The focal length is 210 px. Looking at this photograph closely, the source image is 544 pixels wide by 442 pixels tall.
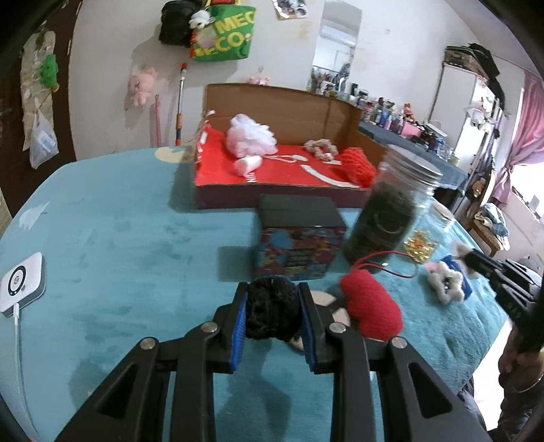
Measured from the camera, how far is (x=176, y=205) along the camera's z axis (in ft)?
0.79

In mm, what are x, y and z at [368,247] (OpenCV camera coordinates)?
(94, 11, 189)

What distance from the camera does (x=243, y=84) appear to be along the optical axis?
1.125 ft

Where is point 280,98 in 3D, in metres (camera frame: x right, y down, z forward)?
(0.017, -0.297, 0.380)

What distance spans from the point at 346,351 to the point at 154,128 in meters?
1.51

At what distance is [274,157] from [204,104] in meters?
0.18

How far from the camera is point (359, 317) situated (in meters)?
0.15

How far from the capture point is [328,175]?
36.5 centimetres

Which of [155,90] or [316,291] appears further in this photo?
[155,90]

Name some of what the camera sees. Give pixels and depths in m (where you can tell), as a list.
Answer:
- dark patterned box [299,235]: 0.146 m
- white bath pouf [250,134]: 0.326 m
- black fuzzy pom-pom [272,311]: 0.102 m
- white charger puck [22,282]
- open cardboard box [278,163]: 0.364 m
- red plush heart [372,311]: 0.143 m

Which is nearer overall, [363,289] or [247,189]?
[363,289]

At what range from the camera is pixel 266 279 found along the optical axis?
0.378ft

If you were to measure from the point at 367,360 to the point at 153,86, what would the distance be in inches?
59.11

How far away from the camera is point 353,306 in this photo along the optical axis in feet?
0.51

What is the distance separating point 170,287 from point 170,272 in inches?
0.60

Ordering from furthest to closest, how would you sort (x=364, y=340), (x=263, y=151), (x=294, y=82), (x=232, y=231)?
(x=294, y=82), (x=263, y=151), (x=232, y=231), (x=364, y=340)

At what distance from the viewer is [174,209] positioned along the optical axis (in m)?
0.23

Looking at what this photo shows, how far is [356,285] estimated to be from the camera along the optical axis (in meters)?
0.16
